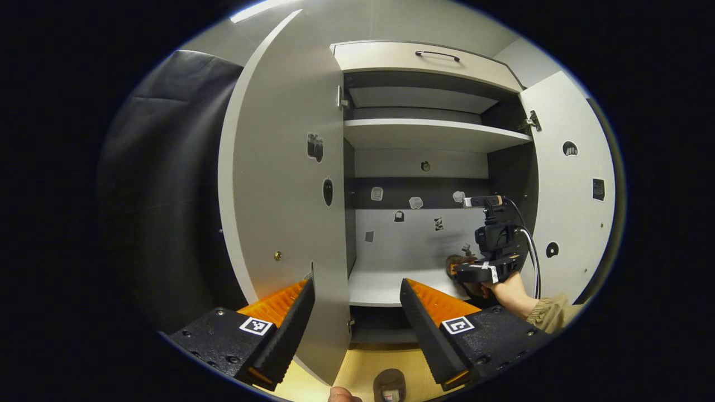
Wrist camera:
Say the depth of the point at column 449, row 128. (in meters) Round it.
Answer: 0.32
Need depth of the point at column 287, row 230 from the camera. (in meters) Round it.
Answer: 0.15
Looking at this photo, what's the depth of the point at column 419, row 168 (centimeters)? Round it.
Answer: 58
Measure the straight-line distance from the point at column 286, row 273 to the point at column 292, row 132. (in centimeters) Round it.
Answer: 15
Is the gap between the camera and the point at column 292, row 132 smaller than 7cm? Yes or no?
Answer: No.
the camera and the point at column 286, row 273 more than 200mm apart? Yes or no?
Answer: No.
